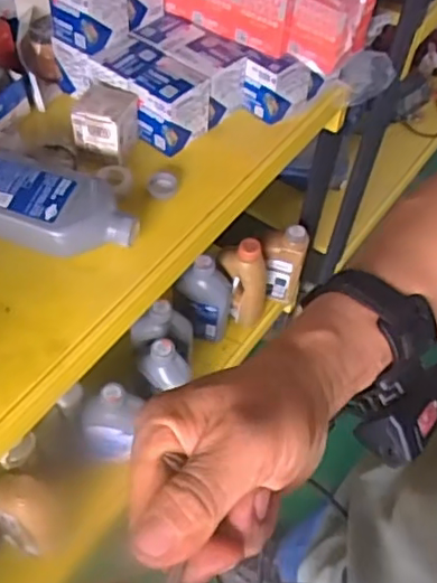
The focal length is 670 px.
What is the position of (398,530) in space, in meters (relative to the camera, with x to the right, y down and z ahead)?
(0.116, 0.155, 0.456)

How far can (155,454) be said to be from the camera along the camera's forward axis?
288mm

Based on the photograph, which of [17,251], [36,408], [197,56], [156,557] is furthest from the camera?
[197,56]

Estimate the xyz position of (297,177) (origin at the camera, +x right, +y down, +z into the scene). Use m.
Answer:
(0.182, -0.272, 1.570)

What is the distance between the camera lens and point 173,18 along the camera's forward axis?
98.5 centimetres

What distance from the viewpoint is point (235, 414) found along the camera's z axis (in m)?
0.285

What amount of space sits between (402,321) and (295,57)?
26.35 inches

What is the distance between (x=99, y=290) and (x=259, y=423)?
54.8cm

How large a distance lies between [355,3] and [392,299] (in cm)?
62.0

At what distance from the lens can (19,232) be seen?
79.5 cm

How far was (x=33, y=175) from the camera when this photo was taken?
2.651ft

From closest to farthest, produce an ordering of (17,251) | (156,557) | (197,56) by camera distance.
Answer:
(156,557)
(17,251)
(197,56)

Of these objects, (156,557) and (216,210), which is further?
(216,210)

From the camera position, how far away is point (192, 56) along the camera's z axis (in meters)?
0.920

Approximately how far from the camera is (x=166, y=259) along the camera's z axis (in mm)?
839

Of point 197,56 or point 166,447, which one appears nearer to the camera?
point 166,447

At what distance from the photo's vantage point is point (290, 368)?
1.040ft

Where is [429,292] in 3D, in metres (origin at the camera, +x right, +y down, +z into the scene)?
(0.117, 0.000, 0.383)

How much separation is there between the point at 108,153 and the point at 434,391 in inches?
24.70

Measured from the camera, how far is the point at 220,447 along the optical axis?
0.281 m

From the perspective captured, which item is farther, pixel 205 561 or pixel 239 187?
pixel 239 187

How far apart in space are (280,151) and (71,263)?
0.362 meters

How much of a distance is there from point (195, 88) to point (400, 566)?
0.639m
